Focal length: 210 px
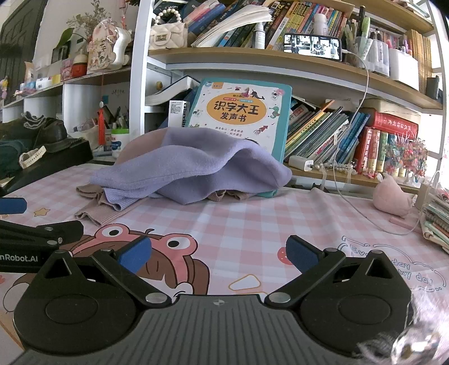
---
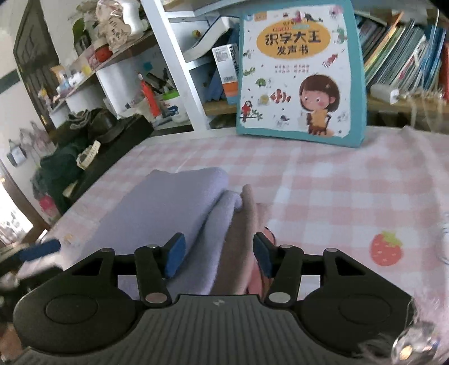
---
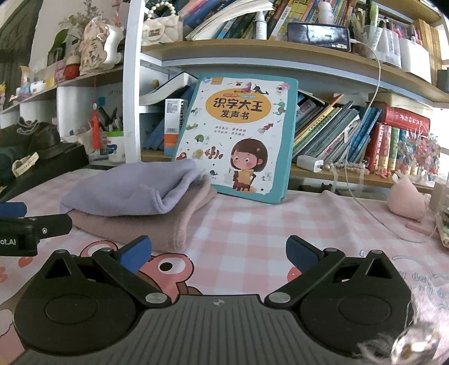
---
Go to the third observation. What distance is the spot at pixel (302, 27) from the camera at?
around 0.36 m
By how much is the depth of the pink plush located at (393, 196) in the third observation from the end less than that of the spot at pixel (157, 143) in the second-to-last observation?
0.21 m
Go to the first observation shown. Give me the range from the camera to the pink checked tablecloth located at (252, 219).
around 0.32 m
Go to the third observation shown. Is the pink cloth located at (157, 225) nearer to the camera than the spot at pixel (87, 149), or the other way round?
the pink cloth located at (157, 225)
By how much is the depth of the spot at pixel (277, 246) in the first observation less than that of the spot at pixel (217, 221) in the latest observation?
0.05 m
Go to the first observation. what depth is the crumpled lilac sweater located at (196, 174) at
around 0.30 m
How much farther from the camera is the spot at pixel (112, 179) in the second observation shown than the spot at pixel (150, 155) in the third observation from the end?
0.13 m
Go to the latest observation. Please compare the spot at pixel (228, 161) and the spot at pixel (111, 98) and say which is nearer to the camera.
the spot at pixel (228, 161)
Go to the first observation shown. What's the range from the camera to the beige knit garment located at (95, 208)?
around 0.29 m
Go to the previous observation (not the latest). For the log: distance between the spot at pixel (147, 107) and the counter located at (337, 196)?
around 0.66 m
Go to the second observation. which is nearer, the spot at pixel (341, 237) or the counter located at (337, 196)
the spot at pixel (341, 237)
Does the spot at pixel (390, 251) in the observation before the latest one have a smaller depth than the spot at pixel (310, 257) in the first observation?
no
